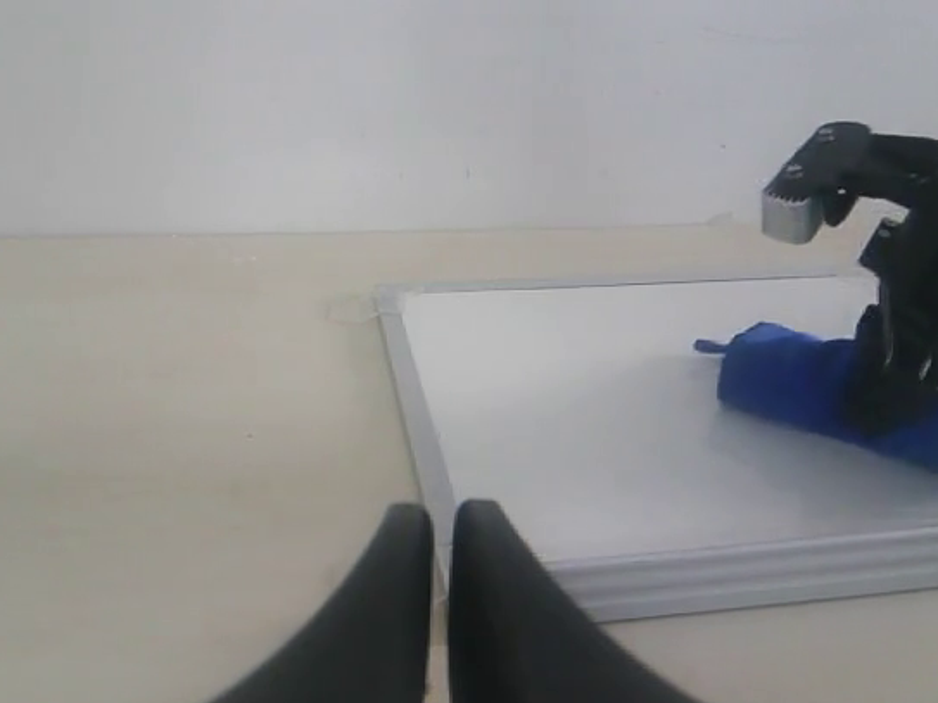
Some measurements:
the blue cloth @ <802, 389> side-to-side offset ... right 18.4 centimetres
fingertip plane to the whiteboard @ <588, 432> ... 30.8 centimetres
the whiteboard @ <588, 432> side relative to gripper (left/right) ... right
the blue cloth @ <802, 389> depth from viewpoint ... 44.6 centimetres
